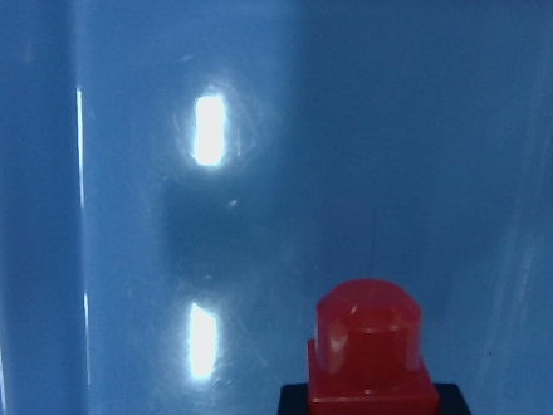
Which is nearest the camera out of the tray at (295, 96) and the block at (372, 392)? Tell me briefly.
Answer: The block, I think.
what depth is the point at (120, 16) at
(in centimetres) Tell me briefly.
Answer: Estimated at 16.4 centimeters.
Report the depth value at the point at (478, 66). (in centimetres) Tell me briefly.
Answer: The depth is 16.7 centimeters.
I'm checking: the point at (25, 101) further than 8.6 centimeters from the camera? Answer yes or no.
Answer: yes
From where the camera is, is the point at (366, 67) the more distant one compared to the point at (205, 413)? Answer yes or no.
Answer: no
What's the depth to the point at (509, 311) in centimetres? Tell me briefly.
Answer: It's roughly 18.8 centimeters from the lens.
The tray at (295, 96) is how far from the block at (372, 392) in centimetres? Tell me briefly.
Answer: Straight line: 8.5 centimeters.
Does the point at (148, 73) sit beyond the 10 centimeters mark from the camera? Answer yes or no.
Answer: yes
